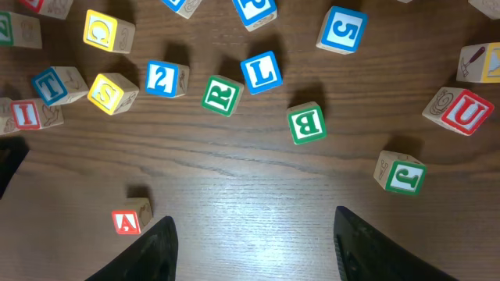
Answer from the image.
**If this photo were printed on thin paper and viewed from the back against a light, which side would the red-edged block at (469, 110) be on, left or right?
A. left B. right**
A

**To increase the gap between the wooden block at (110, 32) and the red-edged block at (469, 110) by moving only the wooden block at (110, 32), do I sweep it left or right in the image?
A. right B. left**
B

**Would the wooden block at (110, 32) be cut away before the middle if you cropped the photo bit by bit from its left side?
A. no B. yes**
B

